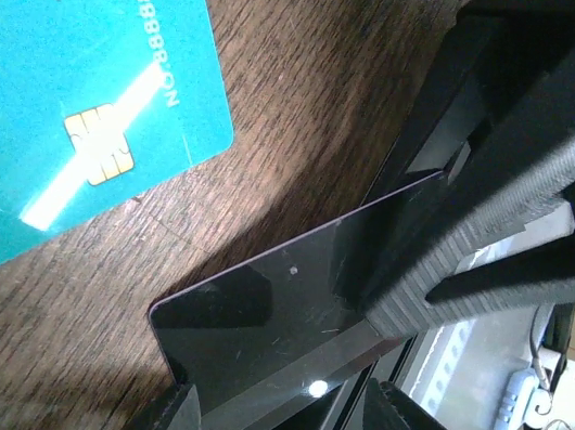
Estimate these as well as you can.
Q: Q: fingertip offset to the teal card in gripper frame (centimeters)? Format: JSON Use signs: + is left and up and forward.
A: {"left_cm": 3.1, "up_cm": 6.6, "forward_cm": -0.6}
